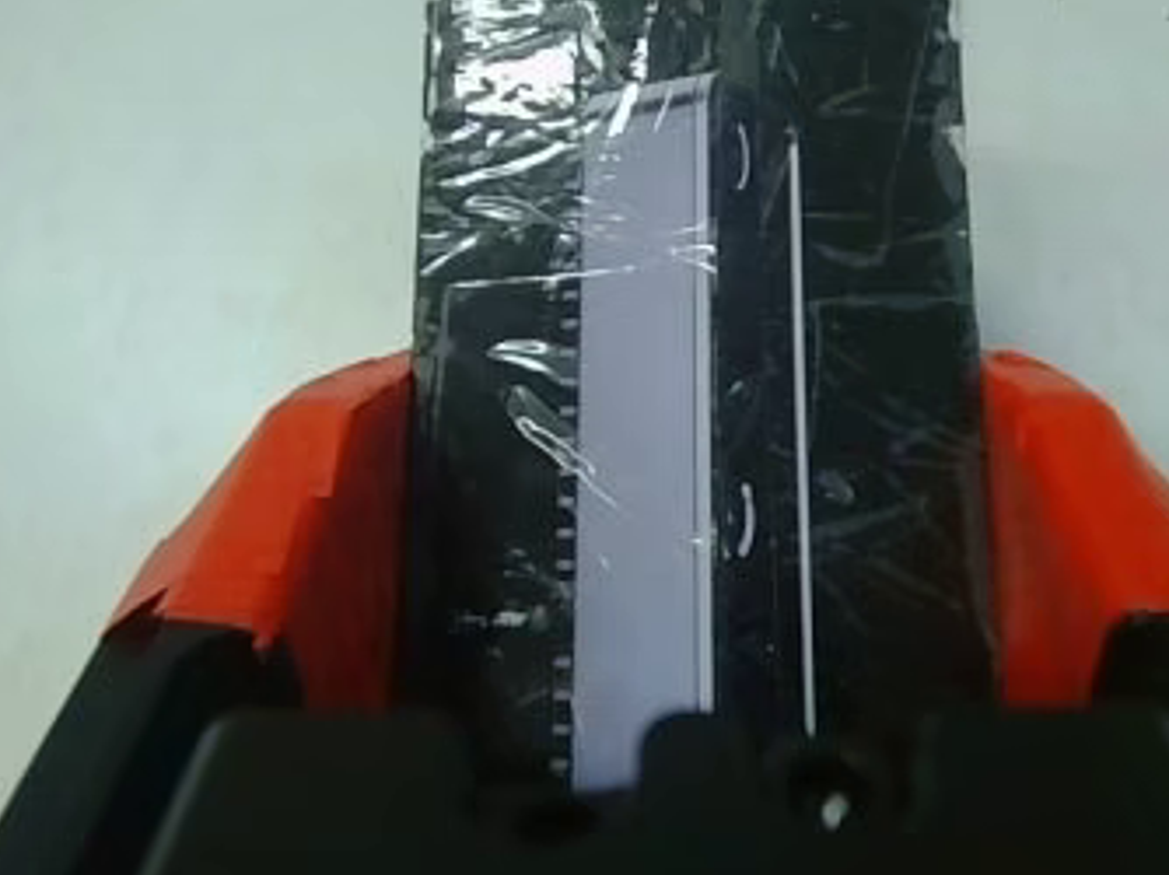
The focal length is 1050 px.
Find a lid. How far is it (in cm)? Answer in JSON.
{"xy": [687, 376], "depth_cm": 10.9}
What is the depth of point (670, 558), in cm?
10.5
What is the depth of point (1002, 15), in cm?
17.5
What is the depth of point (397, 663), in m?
0.105
